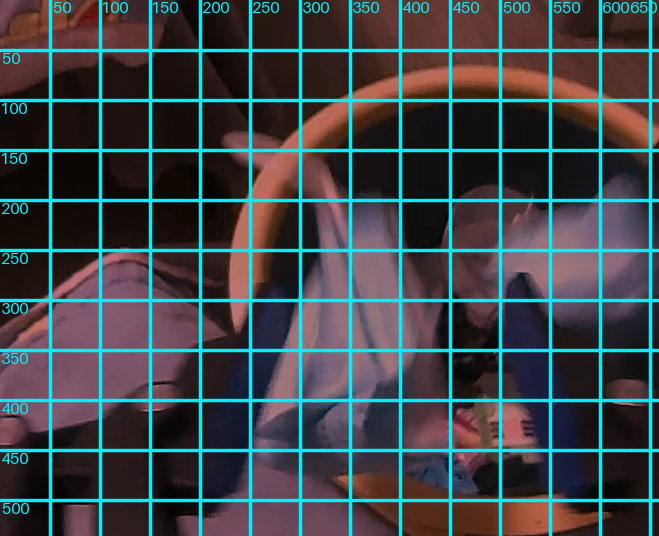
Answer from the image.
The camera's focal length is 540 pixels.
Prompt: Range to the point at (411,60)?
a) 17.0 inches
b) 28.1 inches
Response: b

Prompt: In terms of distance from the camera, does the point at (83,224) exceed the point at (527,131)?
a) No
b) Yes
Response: b

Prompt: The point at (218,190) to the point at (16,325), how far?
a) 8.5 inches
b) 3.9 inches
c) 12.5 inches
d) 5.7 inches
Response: c

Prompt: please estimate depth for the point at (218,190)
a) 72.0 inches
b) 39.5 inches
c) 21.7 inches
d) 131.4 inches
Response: c

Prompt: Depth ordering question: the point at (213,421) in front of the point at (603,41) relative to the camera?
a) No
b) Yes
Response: b

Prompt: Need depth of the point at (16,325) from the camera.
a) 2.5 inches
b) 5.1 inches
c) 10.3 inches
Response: c

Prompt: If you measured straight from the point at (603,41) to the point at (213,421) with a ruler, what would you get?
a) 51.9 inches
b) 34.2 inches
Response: b

